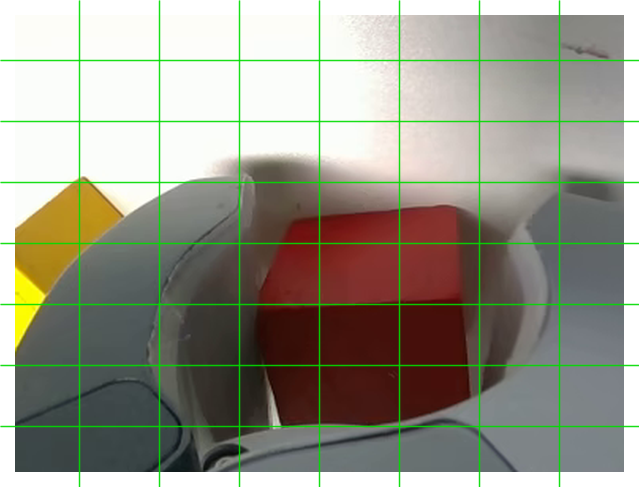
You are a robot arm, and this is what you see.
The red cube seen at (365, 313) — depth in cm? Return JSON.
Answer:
{"answer_cm": 11.7}
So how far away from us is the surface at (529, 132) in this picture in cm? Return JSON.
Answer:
{"answer_cm": 13.7}
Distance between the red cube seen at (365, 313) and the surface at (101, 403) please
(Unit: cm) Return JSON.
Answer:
{"answer_cm": 5.8}
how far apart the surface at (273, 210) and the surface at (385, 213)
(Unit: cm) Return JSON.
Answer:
{"answer_cm": 2.8}
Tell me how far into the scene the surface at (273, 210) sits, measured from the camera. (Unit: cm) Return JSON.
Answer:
{"answer_cm": 15.5}
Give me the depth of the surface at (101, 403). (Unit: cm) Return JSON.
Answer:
{"answer_cm": 7.0}
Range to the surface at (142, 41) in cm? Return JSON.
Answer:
{"answer_cm": 13.9}
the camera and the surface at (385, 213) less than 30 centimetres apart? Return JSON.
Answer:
{"answer": true}
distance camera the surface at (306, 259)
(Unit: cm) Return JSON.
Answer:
{"answer_cm": 13.4}
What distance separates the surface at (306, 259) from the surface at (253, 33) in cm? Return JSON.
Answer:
{"answer_cm": 5.1}
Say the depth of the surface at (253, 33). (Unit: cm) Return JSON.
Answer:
{"answer_cm": 13.5}
